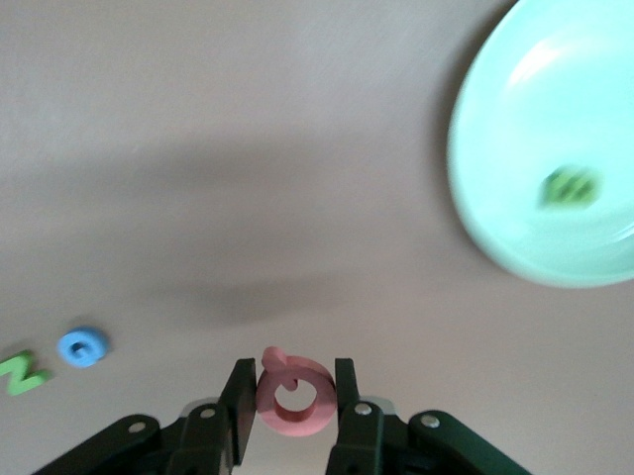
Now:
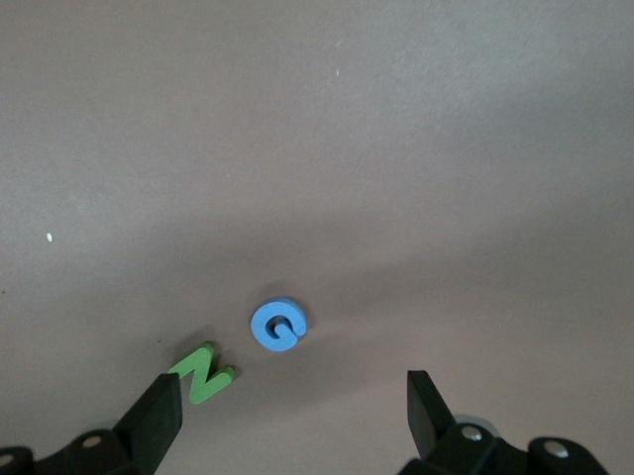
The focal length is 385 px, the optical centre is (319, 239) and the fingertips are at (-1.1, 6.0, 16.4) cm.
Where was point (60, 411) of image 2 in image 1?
out of view
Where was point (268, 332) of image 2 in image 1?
[71, 353]
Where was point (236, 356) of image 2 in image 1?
[51, 363]
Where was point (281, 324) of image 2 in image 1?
[82, 348]
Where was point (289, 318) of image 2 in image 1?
[89, 345]
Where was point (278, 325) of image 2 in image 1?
[80, 349]
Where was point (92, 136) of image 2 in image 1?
out of view
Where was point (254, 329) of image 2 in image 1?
[60, 349]
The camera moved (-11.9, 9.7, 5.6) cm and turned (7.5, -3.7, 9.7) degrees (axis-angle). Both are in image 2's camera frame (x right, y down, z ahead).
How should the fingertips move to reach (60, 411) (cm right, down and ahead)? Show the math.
Same point in image 1: out of view, so can't triangulate
Estimated depth ≈ 24.9 cm
Right of the camera ≈ -16.9 cm
Down from the camera ≈ 11.3 cm
Offset = (right, down, depth) − fingertips = (-16.9, 11.3, 24.9) − (-1.1, 6.0, 16.4) = (-15.8, 5.3, 8.5) cm
Between the fingers? no
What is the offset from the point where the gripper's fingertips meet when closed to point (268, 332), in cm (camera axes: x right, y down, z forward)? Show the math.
Same point in image 1: (71, 353)
Lens distortion: small
Without the rotation = (71, 353) rotated by (-7.5, 3.7, -9.7) degrees = (119, 444)
Disparity in x = 119 − 268 = -149 px
Pixels from centre = 119 − 319 = -200 px
Depth = (focal length × move right − pixels from centre × move ahead) / disparity = (385 × (-11.9) − (-200) × 5.6) / (-149) = (-4581.5 − (-1120)) / (-149) = -3461.5 / (-149) = 23.2 cm
Right of the camera = (x − centre x) × depth / focal length = (268 − 319) × 23.2 / 385 = -3.1 cm
Down from the camera = (y − centre y) × depth / focal length = (332 − 239) × 23.2 / 385 = 5.6 cm
Offset = (right, down, depth) − fingertips = (-3.1, 5.6, 23.2) − (-1.1, 6.0, 16.4) = (-2.0, -0.4, 6.8) cm
Between the fingers? no
